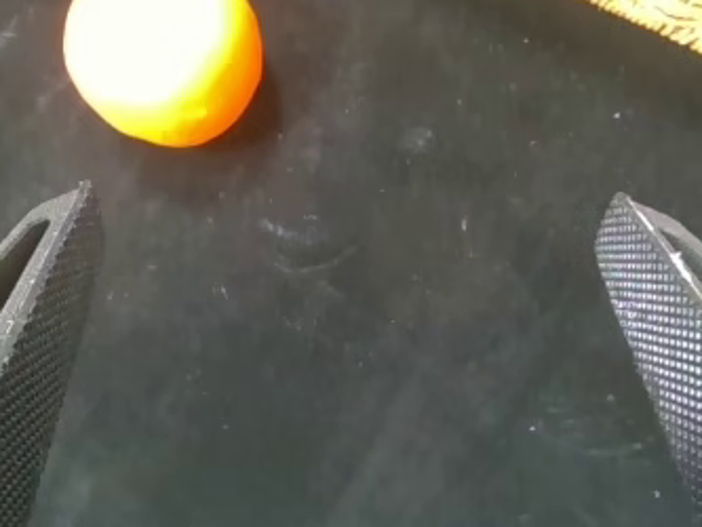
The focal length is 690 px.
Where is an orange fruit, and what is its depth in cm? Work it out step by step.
Location: (161, 22)
Opposite edges: (80, 94), (251, 8)
Size in pixels = √((251 − 80)² + (94 − 8)²) = 191 px
Actual size ≈ 7.1 cm
Distance = focal length × actual size ÷ size in pixels = 690 × 7.1 ÷ 191 = 25.6 cm
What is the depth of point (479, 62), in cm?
27.6
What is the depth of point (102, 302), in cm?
28.3
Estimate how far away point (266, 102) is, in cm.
28.8
